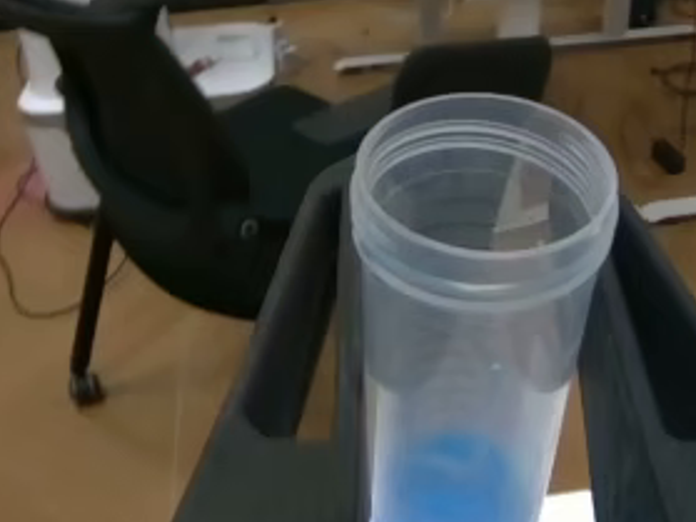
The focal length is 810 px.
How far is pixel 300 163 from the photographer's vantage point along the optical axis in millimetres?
1073

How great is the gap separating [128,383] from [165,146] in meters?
0.698

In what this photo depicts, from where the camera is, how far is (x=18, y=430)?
1.400 m

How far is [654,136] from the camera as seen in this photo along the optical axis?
1.998 meters

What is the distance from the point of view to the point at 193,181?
2.758 feet

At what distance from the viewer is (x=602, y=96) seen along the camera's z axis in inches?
85.54

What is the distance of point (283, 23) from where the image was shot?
109.78 inches

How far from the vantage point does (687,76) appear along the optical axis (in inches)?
88.02

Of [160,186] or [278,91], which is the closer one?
[160,186]

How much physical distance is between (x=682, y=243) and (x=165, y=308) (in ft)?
3.486

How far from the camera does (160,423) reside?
138.5 centimetres

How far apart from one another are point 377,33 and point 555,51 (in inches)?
23.96

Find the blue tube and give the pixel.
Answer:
(472,375)

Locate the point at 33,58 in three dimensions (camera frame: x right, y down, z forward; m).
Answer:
(-0.668, -0.434, 1.740)

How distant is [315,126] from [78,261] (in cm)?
112.9

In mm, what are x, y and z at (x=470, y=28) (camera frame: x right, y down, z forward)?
(409, -771, 2624)
